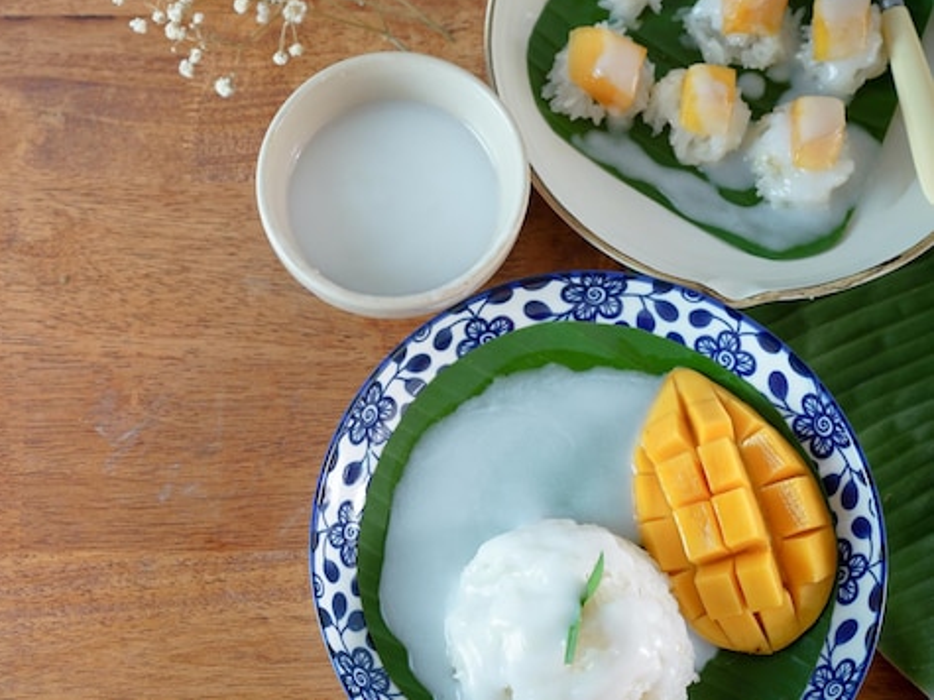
I'd like to know the width of the white ceramic bowl located at 392,183. (Unit: centimetres)
Answer:
Approximately 9.4 cm.
I'd like to know the width of the white sticky rice ball located at 734,42. (Unit: centimetres)
Answer:
Approximately 4.0 cm.
I'd like to know the width of the ripe mango slice located at 732,518. (Unit: centimetres)
Answer:
Approximately 6.2 cm.
For this image, determine the depth of the white ceramic bowl located at 392,183. (Unit: centimetres)
Answer:
Approximately 65.5 cm.
Estimate how far from the lens the ripe mango slice located at 732,518 is. (Unit: centimetres)
Answer:
Approximately 62.4 cm.
Actual length of the ripe mango slice located at 732,518, please. (Unit: centimetres)
Answer:
Approximately 10.0 cm.
